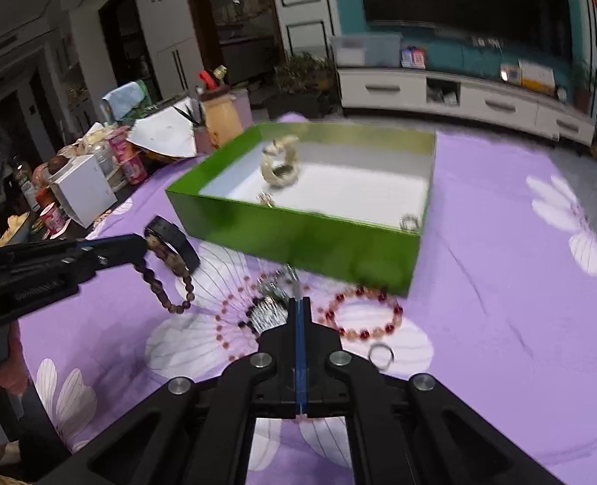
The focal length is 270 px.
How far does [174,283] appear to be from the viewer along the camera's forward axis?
0.898ft

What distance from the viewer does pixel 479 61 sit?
127.8 cm

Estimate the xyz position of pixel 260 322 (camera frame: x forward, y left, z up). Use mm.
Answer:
(224, 33, -69)

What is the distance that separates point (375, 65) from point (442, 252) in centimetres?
174.3

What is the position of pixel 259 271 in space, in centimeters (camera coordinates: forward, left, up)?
(26.8, 3.9, -2.9)

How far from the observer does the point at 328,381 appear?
0.08 meters

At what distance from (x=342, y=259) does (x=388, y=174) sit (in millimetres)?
198

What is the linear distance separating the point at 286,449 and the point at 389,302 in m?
0.14

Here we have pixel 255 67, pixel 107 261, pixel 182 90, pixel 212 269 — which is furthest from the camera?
pixel 255 67

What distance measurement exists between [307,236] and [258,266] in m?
0.08

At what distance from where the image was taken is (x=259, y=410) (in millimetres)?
69

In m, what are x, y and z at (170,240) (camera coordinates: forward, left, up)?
(0.248, 0.129, 0.002)

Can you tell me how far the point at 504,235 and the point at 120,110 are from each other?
0.84m

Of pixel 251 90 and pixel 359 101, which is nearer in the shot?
pixel 359 101

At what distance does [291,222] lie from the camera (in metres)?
0.21

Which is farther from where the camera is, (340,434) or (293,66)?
(293,66)

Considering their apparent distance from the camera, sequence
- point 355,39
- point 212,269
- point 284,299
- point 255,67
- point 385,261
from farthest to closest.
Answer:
point 255,67 → point 355,39 → point 212,269 → point 284,299 → point 385,261

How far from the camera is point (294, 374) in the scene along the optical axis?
80 mm

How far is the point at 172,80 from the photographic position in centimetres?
238.9

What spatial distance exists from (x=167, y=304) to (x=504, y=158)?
1.790 feet

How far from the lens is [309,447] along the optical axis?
0.14 m

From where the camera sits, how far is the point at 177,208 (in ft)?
0.96
